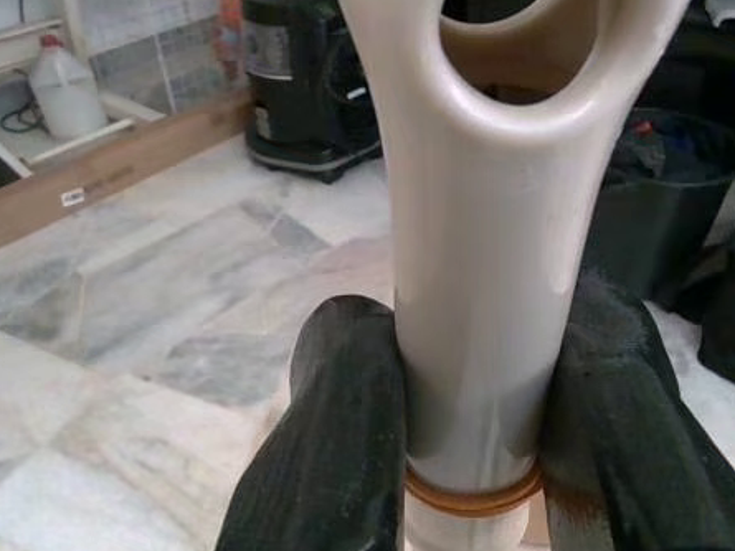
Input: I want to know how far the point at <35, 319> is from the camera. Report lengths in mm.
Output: 1272 mm, roughly.
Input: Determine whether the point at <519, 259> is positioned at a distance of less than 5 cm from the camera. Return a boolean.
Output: false
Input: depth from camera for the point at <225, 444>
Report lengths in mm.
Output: Depth: 1011 mm.
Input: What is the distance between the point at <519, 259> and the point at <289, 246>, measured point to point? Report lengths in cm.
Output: Estimated: 134.7 cm.
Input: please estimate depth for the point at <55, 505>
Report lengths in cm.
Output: Roughly 95.1 cm.
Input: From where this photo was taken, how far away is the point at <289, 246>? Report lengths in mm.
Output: I'd estimate 1402 mm.
